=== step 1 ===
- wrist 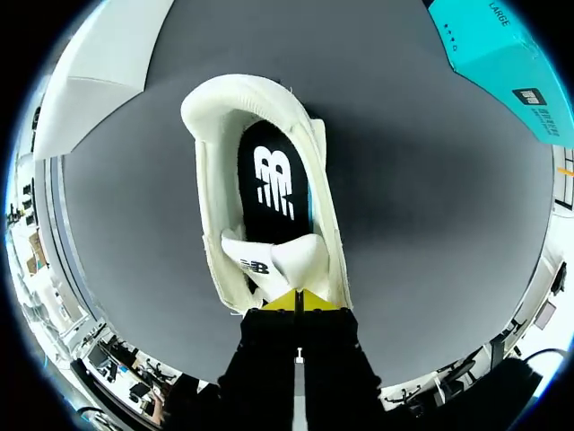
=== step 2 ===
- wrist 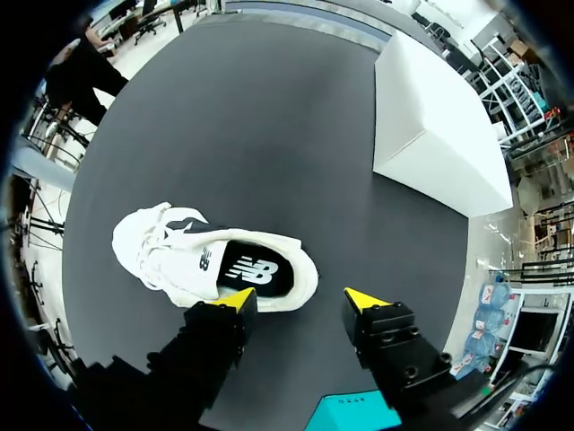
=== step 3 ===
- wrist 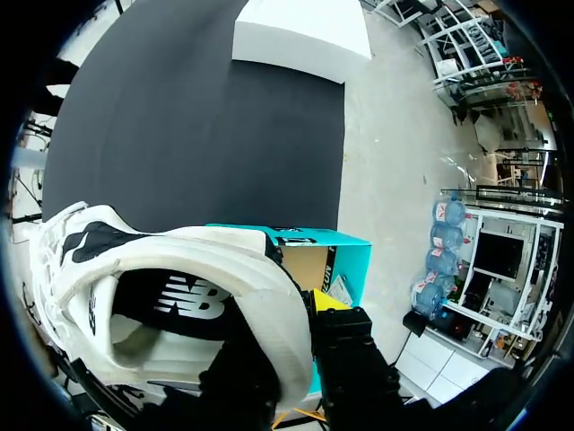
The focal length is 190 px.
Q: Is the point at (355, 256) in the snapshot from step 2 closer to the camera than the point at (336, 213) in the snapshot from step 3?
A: Yes
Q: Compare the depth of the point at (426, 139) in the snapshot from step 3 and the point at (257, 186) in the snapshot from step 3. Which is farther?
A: The point at (426, 139) in the snapshot from step 3
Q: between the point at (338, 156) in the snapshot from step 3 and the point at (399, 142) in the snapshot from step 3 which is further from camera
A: The point at (399, 142) in the snapshot from step 3
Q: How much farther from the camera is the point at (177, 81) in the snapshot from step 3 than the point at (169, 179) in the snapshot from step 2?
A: 1.5 in
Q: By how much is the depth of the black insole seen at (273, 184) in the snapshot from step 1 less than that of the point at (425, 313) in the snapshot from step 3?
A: 60.9 in
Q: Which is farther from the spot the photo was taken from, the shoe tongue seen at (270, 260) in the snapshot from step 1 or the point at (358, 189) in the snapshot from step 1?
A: The point at (358, 189) in the snapshot from step 1
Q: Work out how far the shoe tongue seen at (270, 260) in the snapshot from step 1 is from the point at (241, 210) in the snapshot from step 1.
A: 2.8 in
